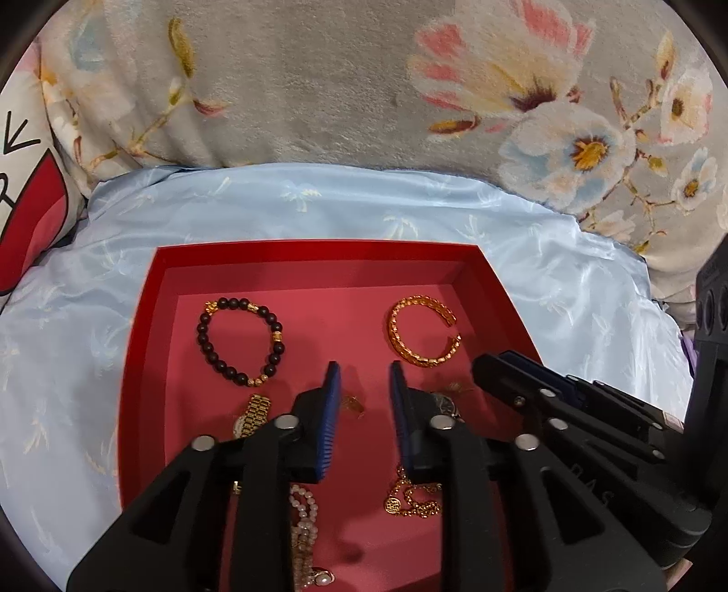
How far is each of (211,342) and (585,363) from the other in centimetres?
34.1

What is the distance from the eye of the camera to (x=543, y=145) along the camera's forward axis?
0.826 ft

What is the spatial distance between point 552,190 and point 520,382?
1.120 feet

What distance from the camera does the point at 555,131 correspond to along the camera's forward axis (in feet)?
0.75

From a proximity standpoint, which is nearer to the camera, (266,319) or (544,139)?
(266,319)

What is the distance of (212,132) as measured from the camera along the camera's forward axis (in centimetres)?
22.9

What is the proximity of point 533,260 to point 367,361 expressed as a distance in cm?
21.8

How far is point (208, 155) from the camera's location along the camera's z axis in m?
0.25

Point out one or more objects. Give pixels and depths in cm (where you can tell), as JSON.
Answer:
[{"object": "red box", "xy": [137, 346], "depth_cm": 11.0}, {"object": "pale blue satin sheet", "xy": [319, 205], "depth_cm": 25.3}, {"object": "red tray", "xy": [319, 255], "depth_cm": 18.6}, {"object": "gold bangle", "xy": [423, 331]}, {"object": "dark-beaded bracelet", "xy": [240, 342]}, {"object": "grey blanket", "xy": [296, 82], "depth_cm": 20.1}]

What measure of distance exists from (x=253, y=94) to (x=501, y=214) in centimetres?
30.3

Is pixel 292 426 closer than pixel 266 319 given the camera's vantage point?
Yes

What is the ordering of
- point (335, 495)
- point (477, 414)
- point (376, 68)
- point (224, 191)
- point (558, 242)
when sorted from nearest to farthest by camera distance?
1. point (335, 495)
2. point (477, 414)
3. point (376, 68)
4. point (224, 191)
5. point (558, 242)

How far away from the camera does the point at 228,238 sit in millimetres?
204

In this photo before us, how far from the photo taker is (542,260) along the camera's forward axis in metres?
0.27

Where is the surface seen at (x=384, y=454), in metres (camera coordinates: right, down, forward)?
(0.012, 0.095, 0.148)

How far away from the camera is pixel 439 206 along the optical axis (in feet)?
0.94

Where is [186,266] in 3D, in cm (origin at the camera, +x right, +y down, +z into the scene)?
(-12.0, -2.0, 16.1)

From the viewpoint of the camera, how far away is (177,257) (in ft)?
0.50
